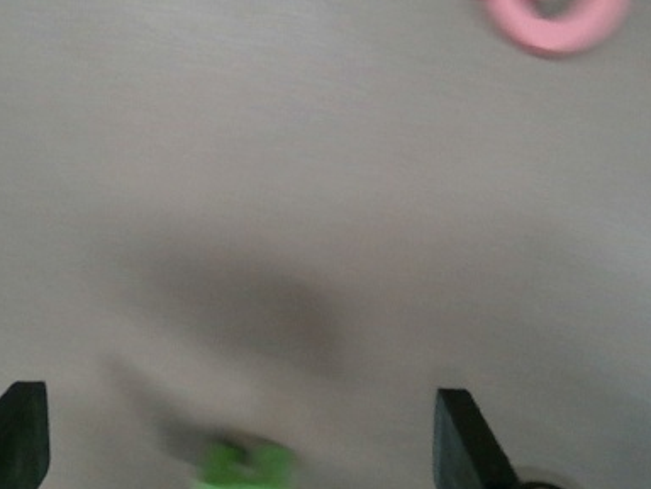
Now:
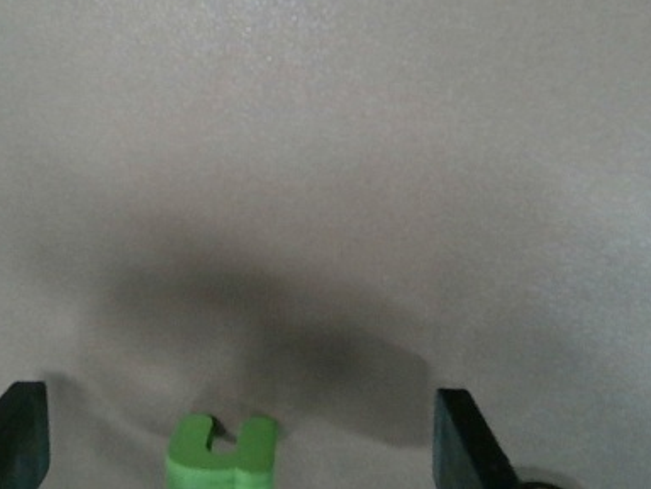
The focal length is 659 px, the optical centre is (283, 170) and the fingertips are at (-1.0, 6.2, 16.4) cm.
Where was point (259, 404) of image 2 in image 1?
[275, 423]
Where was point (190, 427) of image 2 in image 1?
[213, 448]
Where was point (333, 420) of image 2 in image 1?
[345, 435]
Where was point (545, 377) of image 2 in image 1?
[542, 388]
